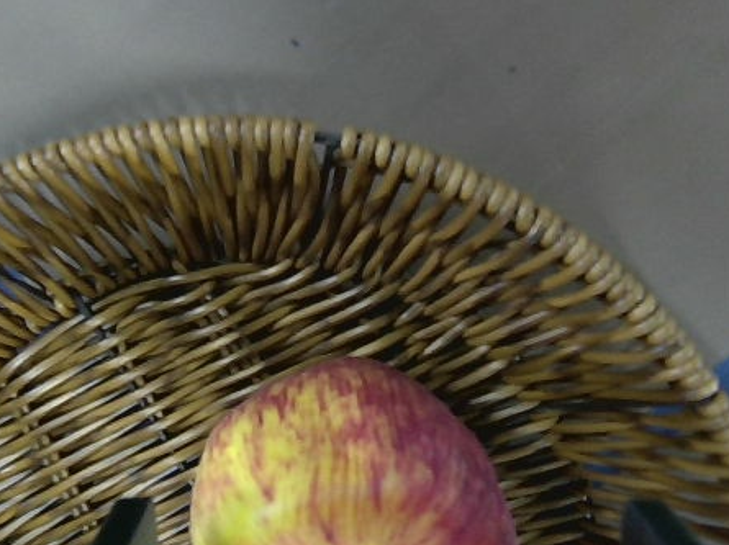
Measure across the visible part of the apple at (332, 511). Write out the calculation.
Real size ≈ 6.1 cm
Opposite edges: (190, 511), (508, 511)
Size in pixels = 508 − 190 = 318 px
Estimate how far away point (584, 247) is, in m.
0.157
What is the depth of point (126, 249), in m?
0.174
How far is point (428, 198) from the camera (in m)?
0.166
